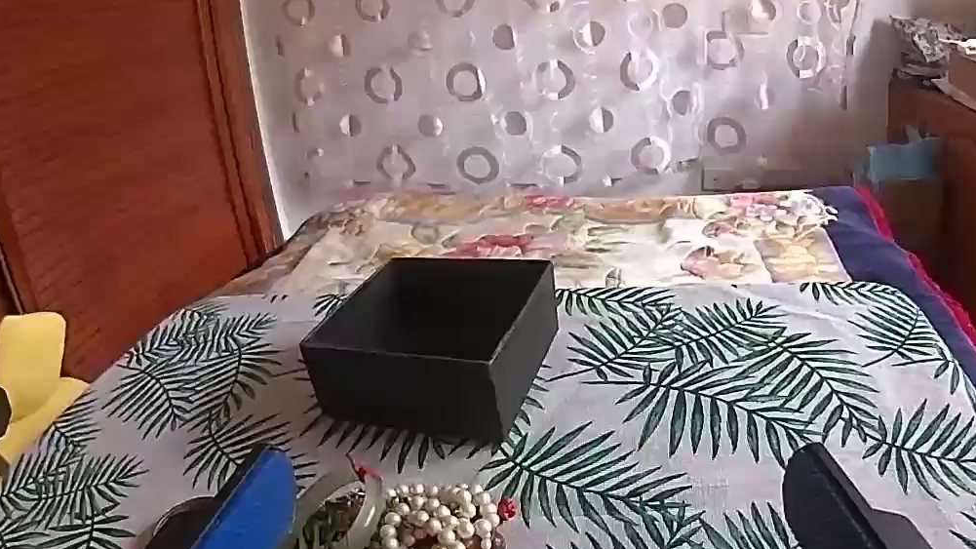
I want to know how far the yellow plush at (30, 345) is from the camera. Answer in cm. roughly 54 cm
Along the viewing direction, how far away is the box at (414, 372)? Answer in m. roughly 0.33 m
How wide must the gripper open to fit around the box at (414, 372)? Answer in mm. roughly 156 mm
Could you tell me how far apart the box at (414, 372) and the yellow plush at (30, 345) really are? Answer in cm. roughly 60 cm
